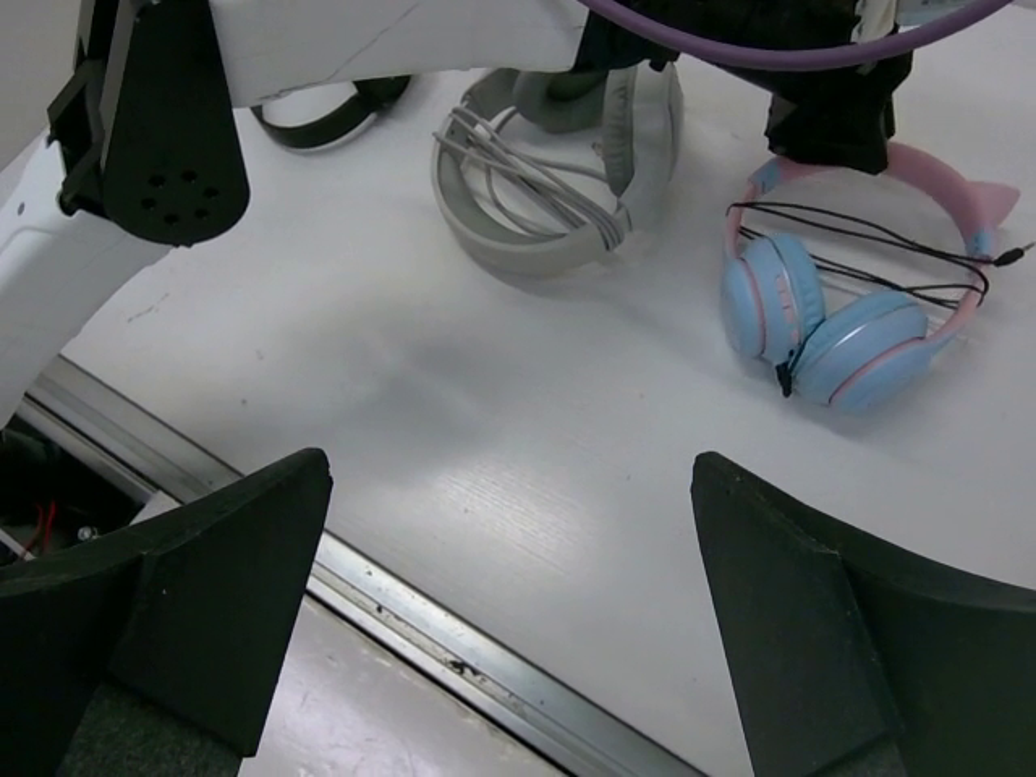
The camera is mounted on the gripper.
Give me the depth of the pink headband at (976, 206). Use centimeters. It's about 45.3 cm away.
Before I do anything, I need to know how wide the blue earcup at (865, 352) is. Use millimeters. roughly 60 mm
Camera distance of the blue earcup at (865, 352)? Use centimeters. About 38.1 cm from the camera.
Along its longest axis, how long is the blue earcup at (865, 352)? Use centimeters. around 8.9 cm
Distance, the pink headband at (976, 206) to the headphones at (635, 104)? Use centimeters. The distance is about 25.7 cm.
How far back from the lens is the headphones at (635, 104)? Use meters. Roughly 0.455 m from the viewpoint.
